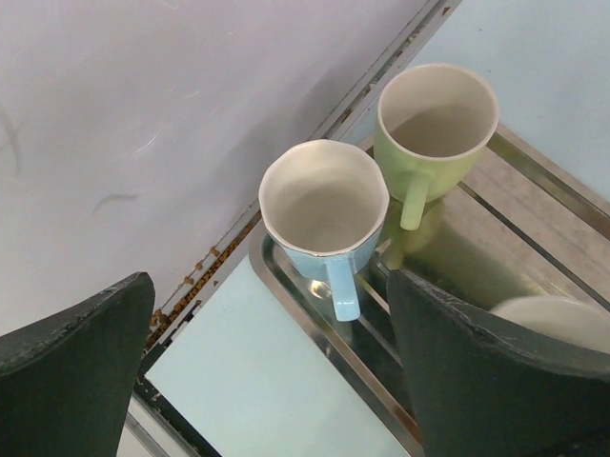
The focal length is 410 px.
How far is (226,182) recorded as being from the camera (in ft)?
1.237

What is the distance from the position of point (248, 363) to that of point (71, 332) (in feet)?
0.888

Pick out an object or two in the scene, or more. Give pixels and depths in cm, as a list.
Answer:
- blue cup (323, 205): 35.7 cm

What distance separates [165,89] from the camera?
255 mm

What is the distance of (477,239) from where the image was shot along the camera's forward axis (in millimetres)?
363

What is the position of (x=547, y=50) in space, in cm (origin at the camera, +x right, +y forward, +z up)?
(24.3, 42.9, 17.9)

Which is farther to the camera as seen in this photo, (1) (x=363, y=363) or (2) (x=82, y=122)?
(1) (x=363, y=363)

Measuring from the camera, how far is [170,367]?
34.4 cm

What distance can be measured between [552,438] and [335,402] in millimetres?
281

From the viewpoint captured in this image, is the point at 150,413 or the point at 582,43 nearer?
the point at 150,413

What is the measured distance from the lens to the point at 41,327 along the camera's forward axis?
9.0cm

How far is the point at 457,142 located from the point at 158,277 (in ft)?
0.943

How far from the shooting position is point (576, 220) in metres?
0.363

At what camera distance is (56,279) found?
27.1cm

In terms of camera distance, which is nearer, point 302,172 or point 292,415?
point 302,172

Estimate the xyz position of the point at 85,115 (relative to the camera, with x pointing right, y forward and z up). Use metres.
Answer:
(-0.122, 0.218, 0.063)

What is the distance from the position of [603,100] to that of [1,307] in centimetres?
52.7

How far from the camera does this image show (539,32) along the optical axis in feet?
1.435
